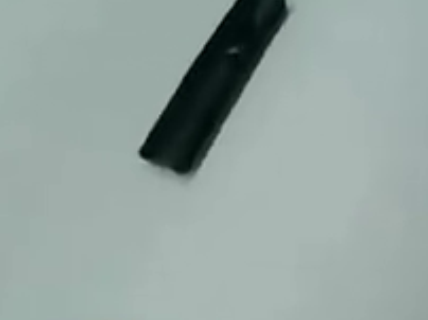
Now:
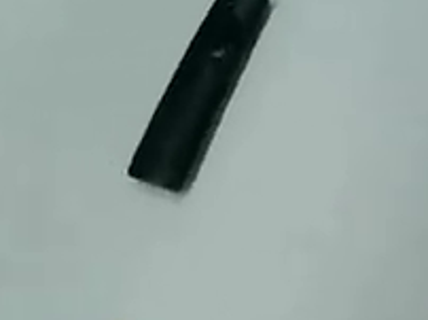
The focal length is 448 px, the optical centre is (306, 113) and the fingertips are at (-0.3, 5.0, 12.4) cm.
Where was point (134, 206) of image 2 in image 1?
[143, 188]
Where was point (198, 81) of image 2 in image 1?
[212, 75]
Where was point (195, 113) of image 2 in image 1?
[207, 104]
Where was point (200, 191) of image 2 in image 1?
[206, 177]
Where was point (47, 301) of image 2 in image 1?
[54, 279]
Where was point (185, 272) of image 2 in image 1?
[187, 254]
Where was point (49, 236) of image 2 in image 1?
[60, 214]
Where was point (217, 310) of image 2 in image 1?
[215, 294]
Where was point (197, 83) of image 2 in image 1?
[211, 76]
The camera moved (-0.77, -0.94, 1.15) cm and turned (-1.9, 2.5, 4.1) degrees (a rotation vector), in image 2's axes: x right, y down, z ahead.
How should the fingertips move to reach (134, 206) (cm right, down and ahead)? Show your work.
In image 1: (143, 188)
Lens distortion: significant, but it mostly cancels in the depth
Without the rotation = (143, 188) rotated by (1.9, -2.5, -4.1) degrees = (127, 186)
Disparity in y = 186 - 206 = -20 px
Pixels from centre = 186 - 113 = 73 px
Depth = (focal length * move down - pixels from centre * move ahead) / disparity = (448 * (-0.94) - 73 * 1.15) / (-20) = (-421.12 - 83.95) / (-20) = -505.07 / (-20) = 25.3 cm
Right of the camera ≈ -10.4 cm
Down from the camera ≈ 5.6 cm
Offset = (right, down, depth) - fingertips = (-10.4, 5.6, 25.3) - (-0.3, 5.0, 12.4) = (-10.1, 0.6, 12.9) cm
Between the fingers? no
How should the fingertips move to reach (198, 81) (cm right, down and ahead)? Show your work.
In image 1: (212, 75)
Lens distortion: small
Without the rotation = (212, 75) rotated by (1.9, -2.5, -4.1) degrees = (188, 67)
Disparity in y = 67 - 81 = -14 px
Pixels from centre = 67 - 113 = -46 px
Depth = (focal length * move down - pixels from centre * move ahead) / disparity = (448 * (-0.94) - (-46) * 1.15) / (-14) = (-421.12 - (-52.9)) / (-14) = -368.22 / (-14) = 26.3 cm
Right of the camera ≈ -6.5 cm
Down from the camera ≈ -1.9 cm
Offset = (right, down, depth) - fingertips = (-6.5, -1.9, 26.3) - (-0.3, 5.0, 12.4) = (-6.2, -6.9, 13.9) cm
Between the fingers? no
